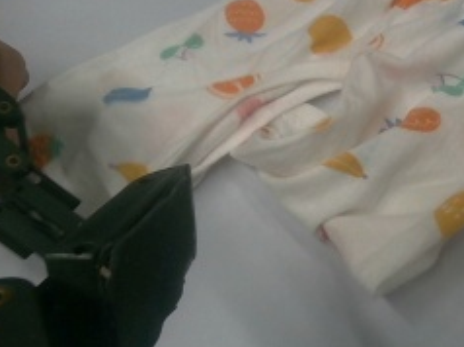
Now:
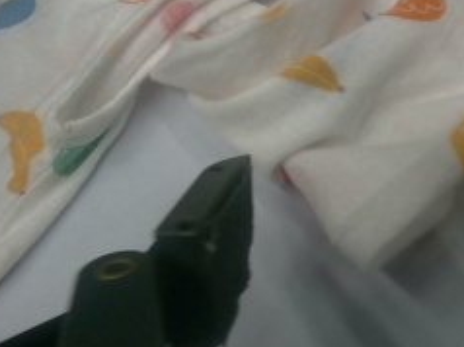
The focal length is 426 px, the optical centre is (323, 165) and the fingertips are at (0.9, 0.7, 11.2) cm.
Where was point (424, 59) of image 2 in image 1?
[423, 157]
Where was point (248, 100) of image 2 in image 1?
[302, 180]
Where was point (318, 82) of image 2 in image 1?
[349, 171]
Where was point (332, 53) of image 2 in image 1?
[360, 152]
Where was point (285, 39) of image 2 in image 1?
[328, 141]
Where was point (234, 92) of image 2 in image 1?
[293, 173]
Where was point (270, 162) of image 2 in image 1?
[314, 223]
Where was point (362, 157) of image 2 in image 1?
[376, 222]
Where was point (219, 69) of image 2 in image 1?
[284, 158]
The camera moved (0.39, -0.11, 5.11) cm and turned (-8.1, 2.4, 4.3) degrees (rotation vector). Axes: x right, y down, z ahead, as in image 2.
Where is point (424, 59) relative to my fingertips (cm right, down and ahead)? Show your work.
Same point in image 1: (423, 157)
Lens distortion: small
Corrected for the turn = (423, 157) rotated by (8.1, -2.4, -4.3) degrees = (402, 90)
Parallax in y = 90 − 59 = 31 px
Pixels from centre = 90 − 165 = -75 px
Depth = (focal length × move down − pixels from centre × move ahead) / parallax = (426 × (-0.11) − (-75) × 5.11) / 31 = (-46.86 − (-383.25)) / 31 = 336.39 / 31 = 10.9 cm
Right of the camera = (x − centre x) × depth / focal length = (424 − 323) × 10.9 / 426 = 2.6 cm
Down from the camera = (y − centre y) × depth / focal length = (59 − 165) × 10.9 / 426 = -2.7 cm
Offset = (right, down, depth) − fingertips = (2.6, -2.7, 10.9) − (0.9, 0.7, 11.2) = (1.7, -3.4, -0.3) cm
Between the fingers? no
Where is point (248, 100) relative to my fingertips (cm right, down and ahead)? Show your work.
Same point in image 1: (302, 180)
Lens distortion: small
Corrected for the turn = (302, 180) rotated by (8.1, -2.4, -4.3) degrees = (283, 122)
Parallax in x = 283 − 248 = 35 px
Pixels from centre = 283 − 323 = -40 px
Depth = (focal length × move right − pixels from centre × move ahead) / parallax = (426 × 0.39 − (-40) × 5.11) / 35 = (166.14 − (-204.4)) / 35 = 370.54 / 35 = 10.6 cm
Right of the camera = (x − centre x) × depth / focal length = (248 − 323) × 10.6 / 426 = -1.9 cm
Down from the camera = (y − centre y) × depth / focal length = (100 − 165) × 10.6 / 426 = -1.6 cm
Offset = (right, down, depth) − fingertips = (-1.9, -1.6, 10.6) − (0.9, 0.7, 11.2) = (-2.8, -2.3, -0.6) cm
Between the fingers? no
